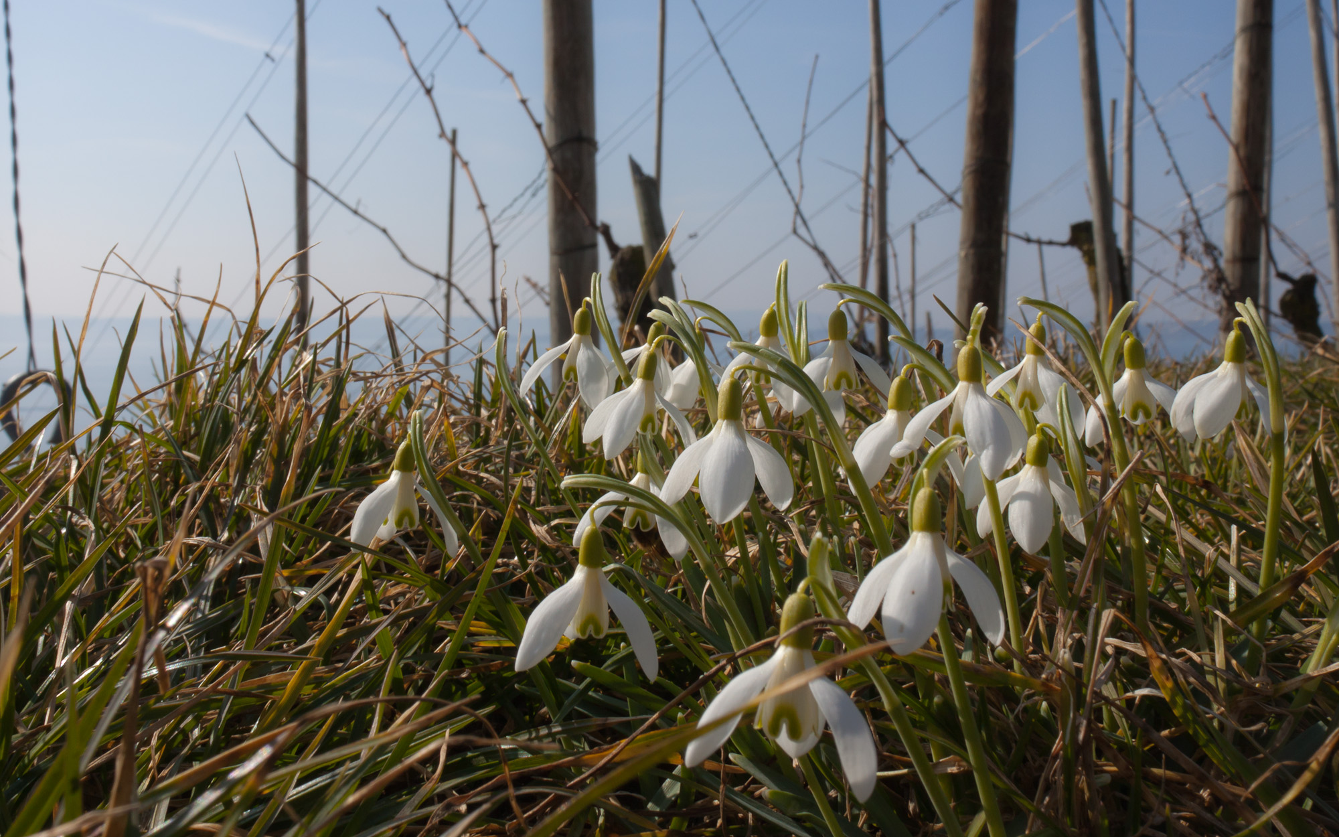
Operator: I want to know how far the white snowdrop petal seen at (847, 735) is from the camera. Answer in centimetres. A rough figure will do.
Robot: I'd say 14 centimeters.
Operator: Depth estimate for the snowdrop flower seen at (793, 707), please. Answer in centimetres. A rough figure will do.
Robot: 14 centimeters from the camera.
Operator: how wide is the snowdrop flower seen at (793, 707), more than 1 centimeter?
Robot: yes
